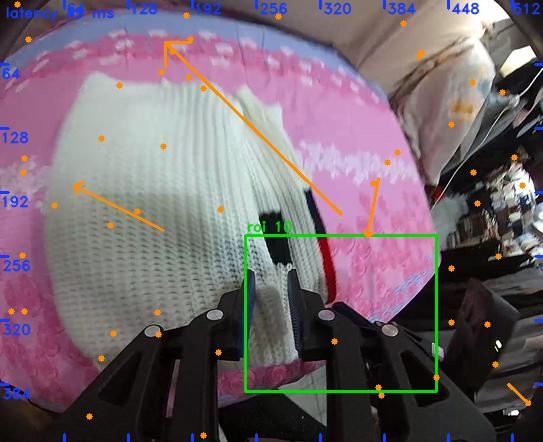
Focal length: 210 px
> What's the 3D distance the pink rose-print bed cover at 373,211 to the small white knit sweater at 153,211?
About 13.4 inches apart.
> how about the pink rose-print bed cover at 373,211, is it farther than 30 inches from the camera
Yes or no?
No.
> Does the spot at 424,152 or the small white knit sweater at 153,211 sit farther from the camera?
The spot at 424,152 is farther.
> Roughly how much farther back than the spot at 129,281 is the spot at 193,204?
1.2 inches farther.
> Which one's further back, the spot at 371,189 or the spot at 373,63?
I think the spot at 373,63.
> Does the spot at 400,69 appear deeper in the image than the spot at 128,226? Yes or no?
Yes.
